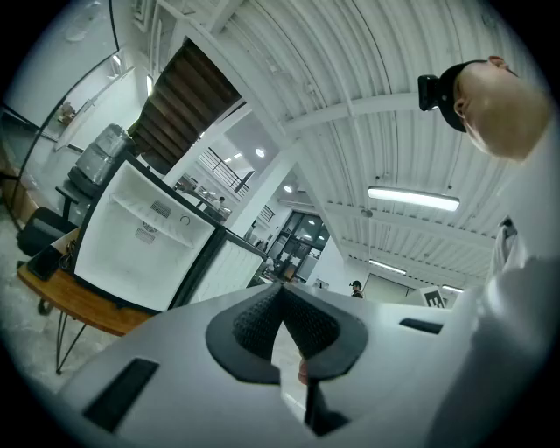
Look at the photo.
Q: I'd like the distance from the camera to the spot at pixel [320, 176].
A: 2.42 meters
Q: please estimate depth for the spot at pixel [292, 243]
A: 4.43 meters
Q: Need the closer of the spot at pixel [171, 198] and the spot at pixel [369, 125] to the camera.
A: The spot at pixel [171, 198]
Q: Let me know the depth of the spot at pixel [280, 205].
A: 4.40 meters
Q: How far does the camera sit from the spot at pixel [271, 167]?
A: 1.76 meters
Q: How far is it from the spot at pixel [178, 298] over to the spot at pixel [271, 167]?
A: 1.76 meters
